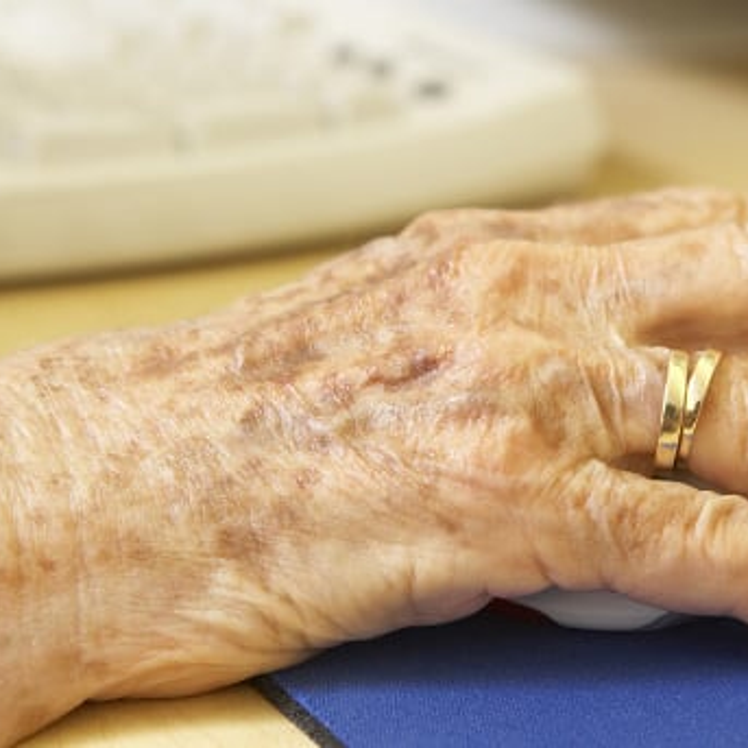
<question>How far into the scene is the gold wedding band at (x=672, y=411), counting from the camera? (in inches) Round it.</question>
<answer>20</answer>
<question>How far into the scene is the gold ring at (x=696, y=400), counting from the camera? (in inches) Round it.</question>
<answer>20</answer>
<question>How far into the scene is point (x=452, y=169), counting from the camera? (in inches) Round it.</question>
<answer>28</answer>
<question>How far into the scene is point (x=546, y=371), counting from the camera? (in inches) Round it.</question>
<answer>20</answer>
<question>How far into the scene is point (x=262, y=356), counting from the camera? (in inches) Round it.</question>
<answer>20</answer>
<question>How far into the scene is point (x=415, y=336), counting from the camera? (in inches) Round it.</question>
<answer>20</answer>
